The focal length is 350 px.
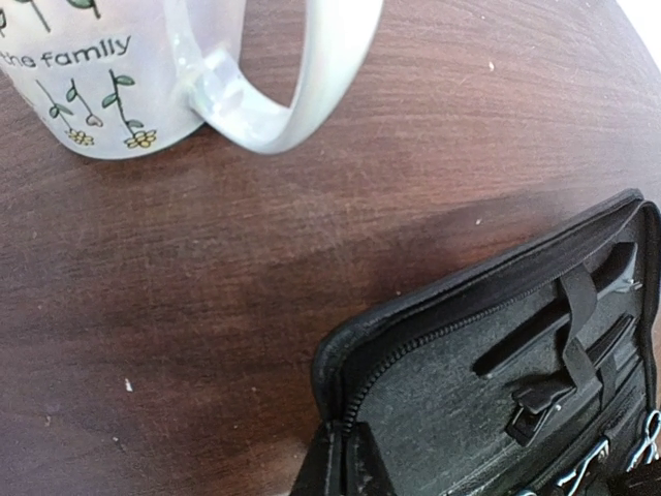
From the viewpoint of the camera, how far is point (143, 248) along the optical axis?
11.1 centimetres

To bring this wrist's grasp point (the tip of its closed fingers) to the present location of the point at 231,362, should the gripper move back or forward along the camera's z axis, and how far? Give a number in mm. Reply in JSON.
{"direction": "forward", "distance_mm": 20}

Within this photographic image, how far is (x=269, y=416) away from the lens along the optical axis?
0.113 m

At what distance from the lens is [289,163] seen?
132 mm

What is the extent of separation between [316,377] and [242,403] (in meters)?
0.032

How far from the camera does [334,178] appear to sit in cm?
13.7

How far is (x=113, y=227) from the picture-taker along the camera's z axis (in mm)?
109

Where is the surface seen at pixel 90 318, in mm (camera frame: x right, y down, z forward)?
(-88, 21, 100)

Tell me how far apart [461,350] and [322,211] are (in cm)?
8.0

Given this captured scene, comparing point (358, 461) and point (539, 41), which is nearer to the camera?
point (358, 461)

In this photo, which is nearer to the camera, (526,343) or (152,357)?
(152,357)

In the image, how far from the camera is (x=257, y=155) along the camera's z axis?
129 mm

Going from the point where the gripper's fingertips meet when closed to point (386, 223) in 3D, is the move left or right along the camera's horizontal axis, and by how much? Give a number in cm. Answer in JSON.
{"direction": "right", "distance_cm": 1.8}

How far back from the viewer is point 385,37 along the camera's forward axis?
162mm

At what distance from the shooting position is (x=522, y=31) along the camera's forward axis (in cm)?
20.9

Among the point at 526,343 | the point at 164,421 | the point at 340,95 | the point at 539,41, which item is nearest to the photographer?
the point at 340,95

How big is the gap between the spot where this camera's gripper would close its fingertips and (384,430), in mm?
33

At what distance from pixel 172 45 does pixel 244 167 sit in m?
0.060

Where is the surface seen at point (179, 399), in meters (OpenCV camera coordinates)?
(-0.055, 0.049, 0.105)

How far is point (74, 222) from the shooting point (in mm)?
104

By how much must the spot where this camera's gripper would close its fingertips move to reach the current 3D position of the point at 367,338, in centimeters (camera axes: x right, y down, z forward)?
(0.8, -2.8, 1.2)

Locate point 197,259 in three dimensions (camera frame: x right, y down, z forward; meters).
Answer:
(-0.050, 0.001, 0.116)

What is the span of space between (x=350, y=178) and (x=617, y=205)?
0.438 feet

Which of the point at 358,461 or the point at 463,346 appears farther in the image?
the point at 463,346

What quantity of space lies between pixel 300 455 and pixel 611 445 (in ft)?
0.622

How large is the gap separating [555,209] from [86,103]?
0.220 metres

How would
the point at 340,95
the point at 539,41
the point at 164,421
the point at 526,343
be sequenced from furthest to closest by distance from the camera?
1. the point at 539,41
2. the point at 526,343
3. the point at 164,421
4. the point at 340,95
